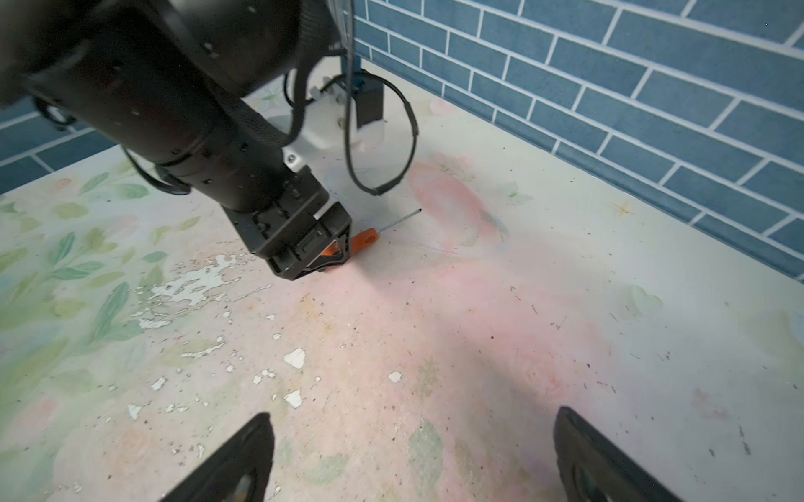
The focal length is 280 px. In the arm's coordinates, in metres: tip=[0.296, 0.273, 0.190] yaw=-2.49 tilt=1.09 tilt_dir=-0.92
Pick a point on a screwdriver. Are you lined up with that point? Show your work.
Screwdriver: at (367, 237)
Spot straight below the gripper: (402, 456)
Error right in the image ≈ -0.044 m
Error up in the image ≈ 0.207 m
Image right, in the arm's axes = (cos(yaw), sin(yaw)) = (cos(-2.49), sin(-2.49)) = (-0.795, -0.606)
Image up, in the arm's axes = (-sin(yaw), cos(yaw)) = (0.606, -0.795)
Move = error right × image right + error up × image up = -0.044 × (-0.795, -0.606) + 0.207 × (0.606, -0.795) = (0.160, -0.138) m
New position = tip + move = (0.296, 0.273) + (0.160, -0.138) = (0.456, 0.135) m
Length of the move = √(0.160² + (-0.138)²) = 0.211 m
Lined up (within 0.02 m)? 0.211 ≥ 0.02, so no
